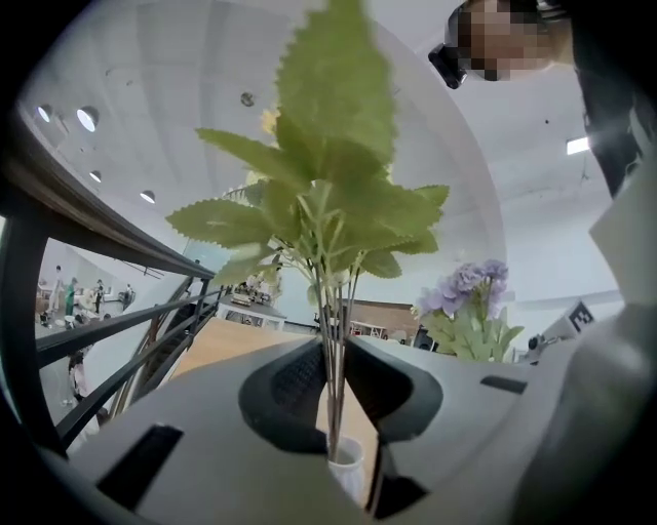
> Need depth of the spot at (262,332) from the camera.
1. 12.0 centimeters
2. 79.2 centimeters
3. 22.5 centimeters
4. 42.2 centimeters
2. 79.2 centimeters
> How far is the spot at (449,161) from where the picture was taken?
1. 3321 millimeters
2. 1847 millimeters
2. 1847 millimeters
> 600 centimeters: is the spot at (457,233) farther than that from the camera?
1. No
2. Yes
1. No
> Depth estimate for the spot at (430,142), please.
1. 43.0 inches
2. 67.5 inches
2. 67.5 inches
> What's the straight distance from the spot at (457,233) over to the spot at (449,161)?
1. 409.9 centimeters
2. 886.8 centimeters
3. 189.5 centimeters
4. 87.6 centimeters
3. 189.5 centimeters
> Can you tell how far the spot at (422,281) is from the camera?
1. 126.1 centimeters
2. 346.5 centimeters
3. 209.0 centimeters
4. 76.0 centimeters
2. 346.5 centimeters
